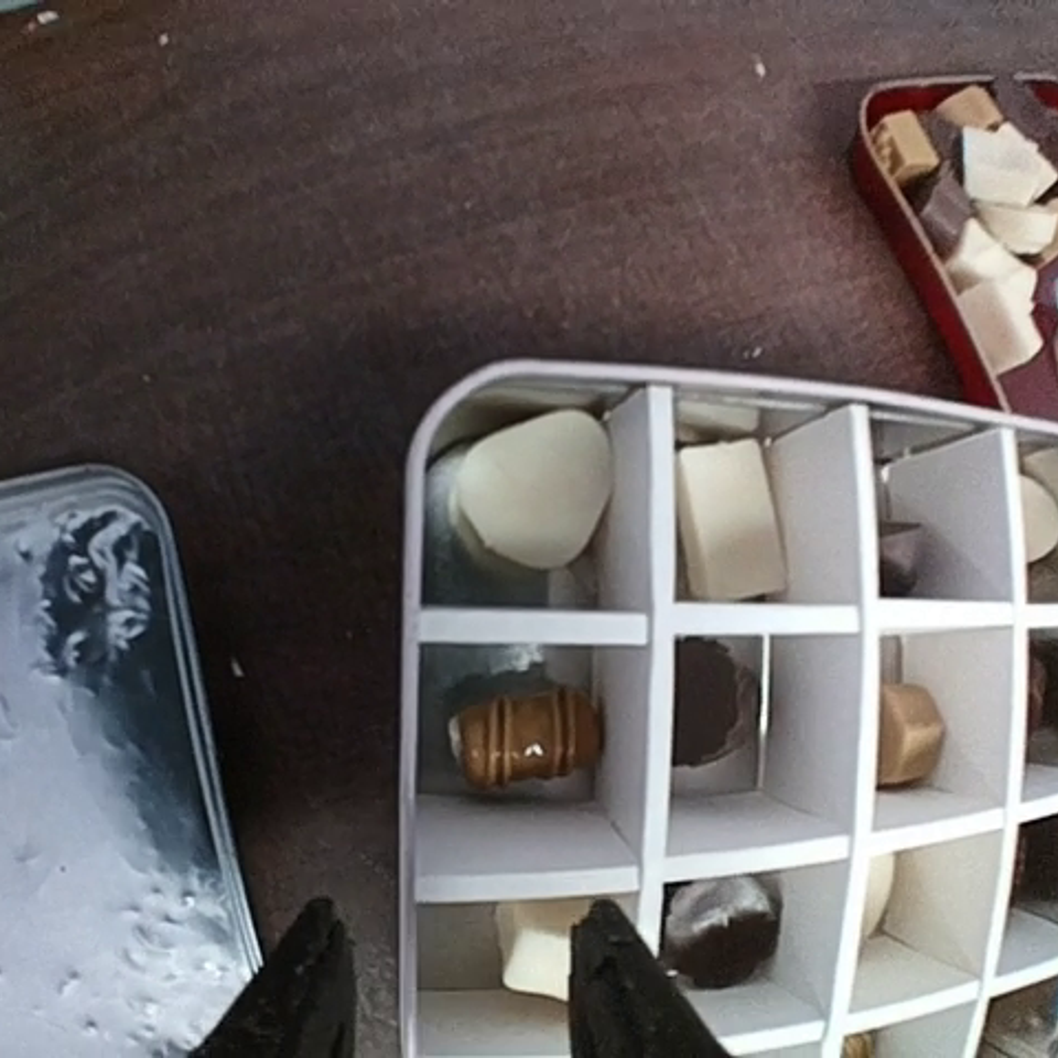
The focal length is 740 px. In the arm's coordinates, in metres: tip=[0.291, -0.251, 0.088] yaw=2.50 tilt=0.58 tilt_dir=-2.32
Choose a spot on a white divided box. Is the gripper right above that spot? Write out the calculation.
White divided box: pixel (990, 948)
Going straight down, the gripper lands at: (449, 879)
Gap right in the image ~ 0.127 m
Gap up in the image ~ -0.033 m
Image right, in the arm's axes = (cos(yaw), sin(yaw)) = (cos(2.50), sin(2.50)) = (-0.801, 0.598)
Image up, in the arm's axes = (-sin(yaw), cos(yaw)) = (-0.598, -0.801)
Move = gap right * image right + gap up * image up = 0.127 * (-0.801, 0.598) + (-0.033) * (-0.598, -0.801) = (-0.082, 0.102) m
Target = tip + move = (0.291, -0.251) + (-0.082, 0.102) = (0.209, -0.149) m
Distance to move = sqrt((-0.082)**2 + 0.102**2) = 0.131 m
Lined up (within 0.02 m)? 0.131 >= 0.02, so no
